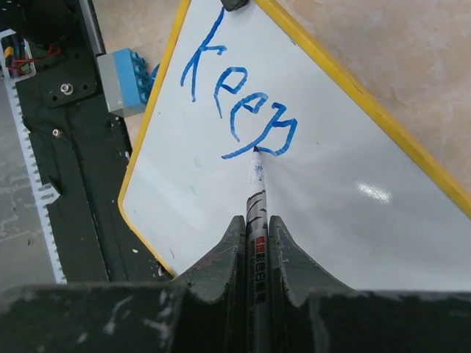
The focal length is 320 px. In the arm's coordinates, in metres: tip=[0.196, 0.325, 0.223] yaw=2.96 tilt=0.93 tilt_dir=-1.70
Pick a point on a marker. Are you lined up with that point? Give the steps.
Marker: pixel (257, 245)
Where the gripper would land if lowered straight down: (277, 207)
Offset right in the picture ≈ 0.002 m
Offset up in the picture ≈ -0.004 m
Picture right, in the arm's axes = (cos(yaw), sin(yaw)) = (cos(2.96), sin(2.96)) = (-0.984, 0.181)
Picture up, in the arm's axes = (-sin(yaw), cos(yaw)) = (-0.181, -0.984)
Move = offset right × picture right + offset up × picture up = 0.002 × (-0.984, 0.181) + (-0.004) × (-0.181, -0.984) = (-0.001, 0.004) m
Goal = tip + move = (0.196, 0.325) + (-0.001, 0.004) = (0.195, 0.329) m
Length of the move = √((-0.001)² + 0.004²) = 0.004 m
Lined up (within 0.02 m)? 0.004 < 0.02, so yes
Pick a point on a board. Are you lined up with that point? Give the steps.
Board: pixel (387, 222)
Where the gripper would land if lowered straight down: (277, 207)
Offset right in the picture ≈ 0.065 m
Offset up in the picture ≈ -0.001 m
Picture right, in the arm's axes = (cos(yaw), sin(yaw)) = (cos(2.96), sin(2.96)) = (-0.984, 0.181)
Picture up, in the arm's axes = (-sin(yaw), cos(yaw)) = (-0.181, -0.984)
Move = offset right × picture right + offset up × picture up = 0.065 × (-0.984, 0.181) + (-0.001) × (-0.181, -0.984) = (-0.064, 0.013) m
Goal = tip + move = (0.196, 0.325) + (-0.064, 0.013) = (0.132, 0.338) m
Length of the move = √((-0.064)² + 0.013²) = 0.065 m
Lined up (within 0.02 m)? 0.065 ≥ 0.02, so no
